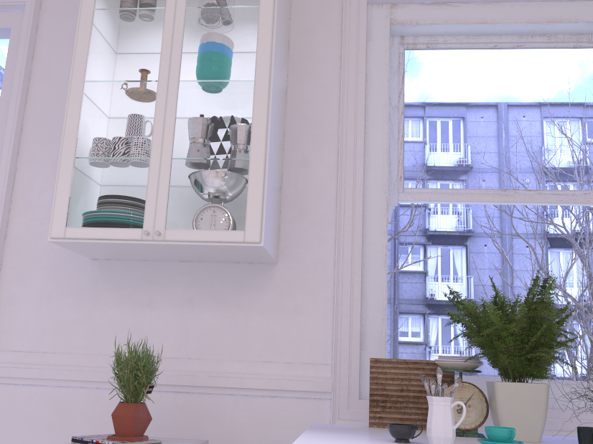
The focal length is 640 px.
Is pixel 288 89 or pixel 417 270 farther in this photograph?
pixel 417 270

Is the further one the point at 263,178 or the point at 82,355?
the point at 82,355

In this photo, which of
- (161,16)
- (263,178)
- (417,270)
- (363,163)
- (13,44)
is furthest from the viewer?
(417,270)

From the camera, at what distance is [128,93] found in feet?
8.22

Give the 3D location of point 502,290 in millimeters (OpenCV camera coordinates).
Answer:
(1892, 625, 5824)

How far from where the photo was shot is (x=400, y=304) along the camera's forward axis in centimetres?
589

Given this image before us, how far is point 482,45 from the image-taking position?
9.74ft

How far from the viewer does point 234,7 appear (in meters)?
2.54

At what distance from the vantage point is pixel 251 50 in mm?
2491

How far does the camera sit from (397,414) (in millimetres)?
2203

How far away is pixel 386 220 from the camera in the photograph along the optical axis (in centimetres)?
272

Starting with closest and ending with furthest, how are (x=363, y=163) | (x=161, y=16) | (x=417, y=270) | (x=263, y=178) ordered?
1. (x=263, y=178)
2. (x=161, y=16)
3. (x=363, y=163)
4. (x=417, y=270)

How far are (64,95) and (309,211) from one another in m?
1.29

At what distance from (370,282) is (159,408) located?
3.31 ft

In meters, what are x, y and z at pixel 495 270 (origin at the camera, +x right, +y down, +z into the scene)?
(1.84, 0.45, 5.87)

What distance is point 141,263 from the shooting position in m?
2.75

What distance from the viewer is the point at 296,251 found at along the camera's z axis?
269 cm

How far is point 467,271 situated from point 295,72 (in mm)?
3595

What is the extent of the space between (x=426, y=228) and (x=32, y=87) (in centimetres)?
397

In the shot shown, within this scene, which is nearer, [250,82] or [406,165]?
[250,82]

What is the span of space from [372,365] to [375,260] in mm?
562

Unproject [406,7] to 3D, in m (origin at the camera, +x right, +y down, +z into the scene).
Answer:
(0.51, -0.99, 2.94)

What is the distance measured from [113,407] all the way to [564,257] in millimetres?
4569
